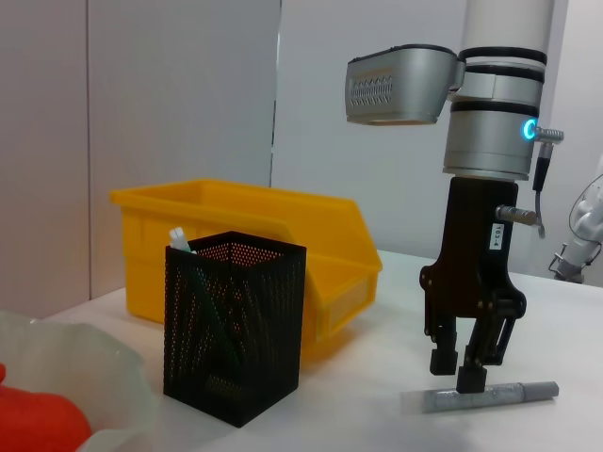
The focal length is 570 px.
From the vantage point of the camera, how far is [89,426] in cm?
32.6

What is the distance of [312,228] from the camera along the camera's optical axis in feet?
1.856

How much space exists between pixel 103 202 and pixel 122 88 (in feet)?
0.381

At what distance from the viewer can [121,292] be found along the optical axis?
607 mm

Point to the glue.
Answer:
(485, 396)

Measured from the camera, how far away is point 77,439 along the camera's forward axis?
28.8 centimetres

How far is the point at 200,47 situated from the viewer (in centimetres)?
68.8

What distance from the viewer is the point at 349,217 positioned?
1.797 feet

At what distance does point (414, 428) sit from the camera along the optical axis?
0.390 metres

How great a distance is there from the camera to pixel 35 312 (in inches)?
20.38

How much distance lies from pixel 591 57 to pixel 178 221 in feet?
6.745

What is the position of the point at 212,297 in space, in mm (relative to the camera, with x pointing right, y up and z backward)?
(-53, -44, -369)

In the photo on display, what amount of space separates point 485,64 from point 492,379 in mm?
264

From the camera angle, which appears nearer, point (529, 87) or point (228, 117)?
point (529, 87)

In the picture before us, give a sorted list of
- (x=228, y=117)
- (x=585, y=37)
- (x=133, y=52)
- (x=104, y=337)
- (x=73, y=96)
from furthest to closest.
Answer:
(x=585, y=37) → (x=228, y=117) → (x=133, y=52) → (x=73, y=96) → (x=104, y=337)

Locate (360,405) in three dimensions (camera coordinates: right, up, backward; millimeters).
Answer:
(47, -127, -414)

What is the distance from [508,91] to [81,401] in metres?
0.305

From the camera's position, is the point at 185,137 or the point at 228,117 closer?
the point at 185,137
